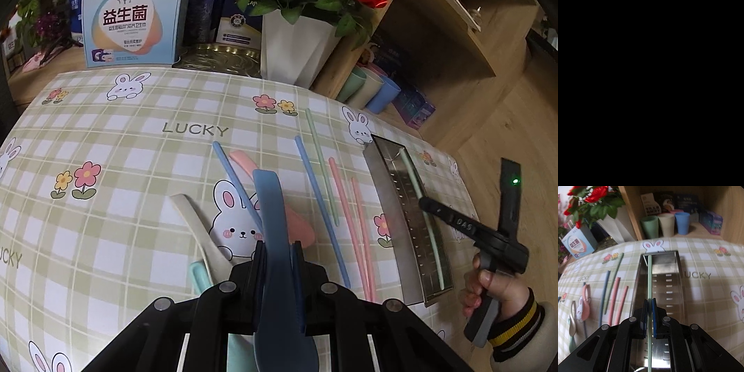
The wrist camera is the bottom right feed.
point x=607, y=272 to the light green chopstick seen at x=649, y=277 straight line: 20.2 cm
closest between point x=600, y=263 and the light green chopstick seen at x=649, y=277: the light green chopstick seen at x=649, y=277
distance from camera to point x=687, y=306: 16.3 cm
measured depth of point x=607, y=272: 27.8 cm
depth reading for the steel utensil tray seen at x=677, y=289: 19.2 cm
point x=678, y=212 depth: 31.4 cm
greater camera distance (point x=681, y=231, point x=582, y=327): point x=681, y=231
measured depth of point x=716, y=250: 24.0 cm
